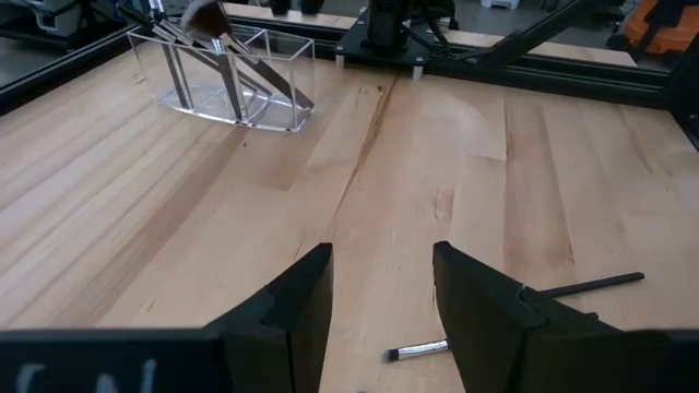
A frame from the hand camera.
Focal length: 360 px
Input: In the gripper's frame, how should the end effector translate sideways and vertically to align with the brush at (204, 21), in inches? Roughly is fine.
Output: You'd move 5 in left and 4 in up.
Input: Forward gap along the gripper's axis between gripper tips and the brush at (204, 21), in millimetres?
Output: I'd say 234 mm.
